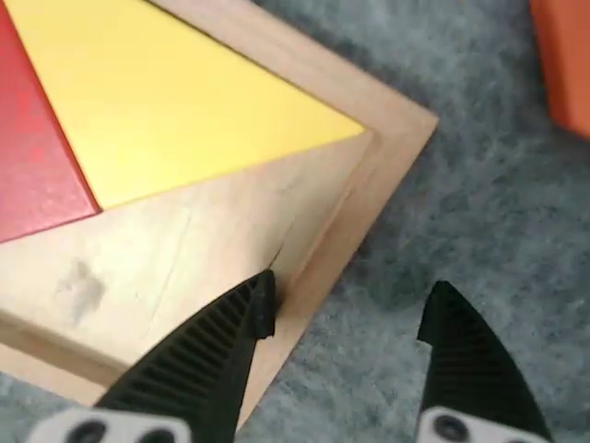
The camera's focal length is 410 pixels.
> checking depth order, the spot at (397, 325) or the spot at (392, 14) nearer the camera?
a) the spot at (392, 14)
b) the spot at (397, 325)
a
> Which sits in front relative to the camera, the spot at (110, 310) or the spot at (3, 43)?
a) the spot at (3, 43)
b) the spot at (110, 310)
a
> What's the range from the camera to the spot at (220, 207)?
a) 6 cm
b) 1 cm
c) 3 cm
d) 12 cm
d
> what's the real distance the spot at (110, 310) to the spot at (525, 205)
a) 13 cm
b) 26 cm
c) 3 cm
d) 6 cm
a
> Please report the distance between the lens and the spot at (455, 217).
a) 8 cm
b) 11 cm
b
